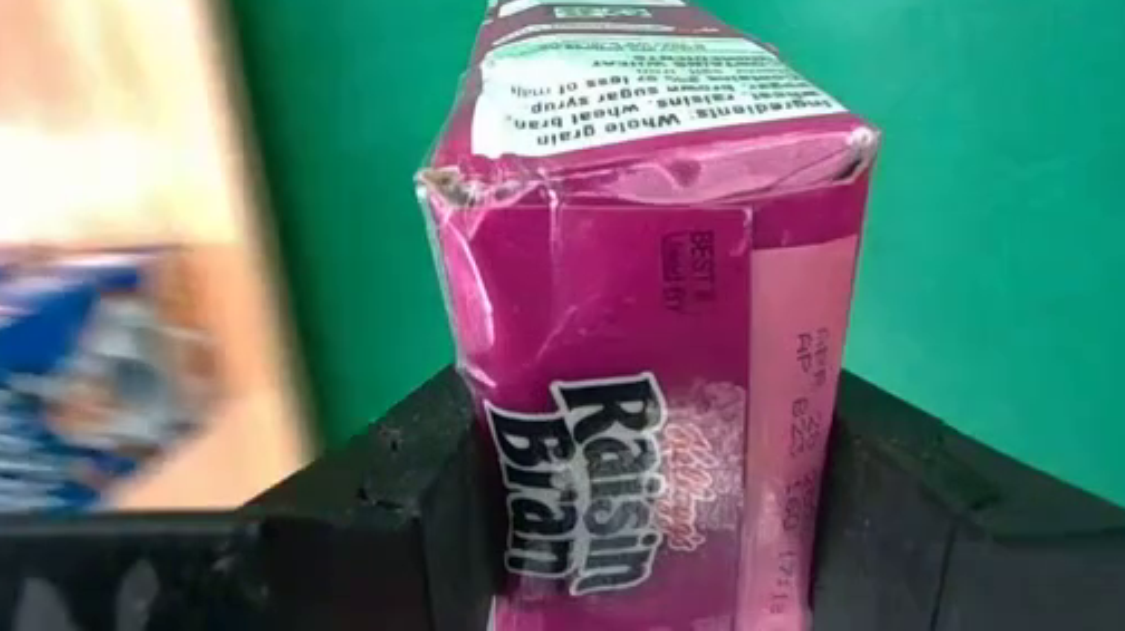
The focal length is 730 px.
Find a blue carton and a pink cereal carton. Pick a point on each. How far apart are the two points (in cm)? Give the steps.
Blue carton: at (32, 384), depth ≈ 21.9 cm
Pink cereal carton: at (641, 183), depth ≈ 6.5 cm
Gap in the image plane ≈ 17.8 cm
Depth gap = 21.9 − 6.5 = 15.4 cm
Straight-line distance = √(gap in the image plane² + depth gap²) = √(17.8² + 15.4²) = 23.5 cm
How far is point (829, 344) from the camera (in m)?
0.073
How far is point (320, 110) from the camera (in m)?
0.300
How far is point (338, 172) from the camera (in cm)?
30.7
